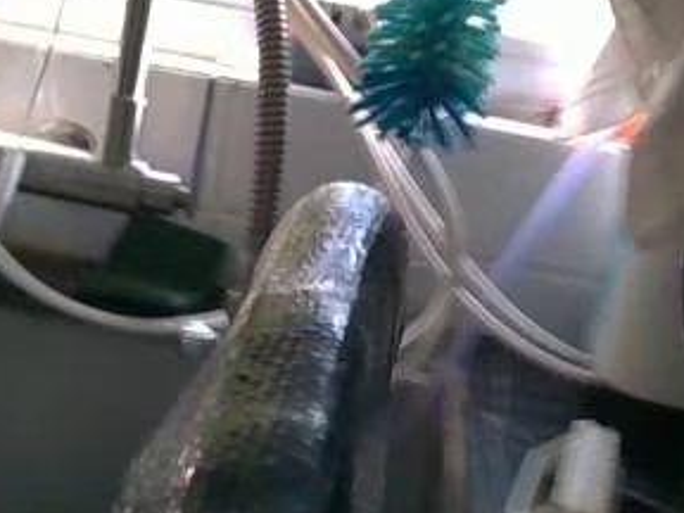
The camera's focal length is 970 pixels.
Depth to the point at x=162, y=157, please. -> 55.0 centimeters
Please give distance of the point at x=162, y=157 from the point at x=108, y=314. -> 9.4 centimeters
From where the camera sits, does the point at x=556, y=186 lie nearer than the point at x=476, y=20? Reply YES or NO. -> NO
How far from the camera would you say the point at x=212, y=212 is? -> 56.1 centimeters
Less than 80 centimeters between the lens and the point at x=583, y=17? Reply YES or NO. -> YES
